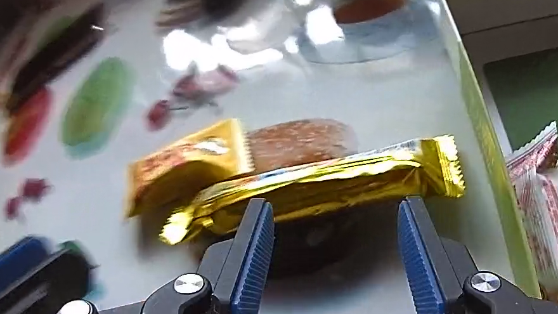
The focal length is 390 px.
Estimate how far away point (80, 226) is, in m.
0.203
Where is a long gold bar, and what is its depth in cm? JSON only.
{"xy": [328, 186], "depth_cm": 15.2}
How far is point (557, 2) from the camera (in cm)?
18.0
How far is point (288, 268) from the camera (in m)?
0.157
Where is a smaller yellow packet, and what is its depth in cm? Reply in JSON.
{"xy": [188, 167], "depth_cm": 18.4}
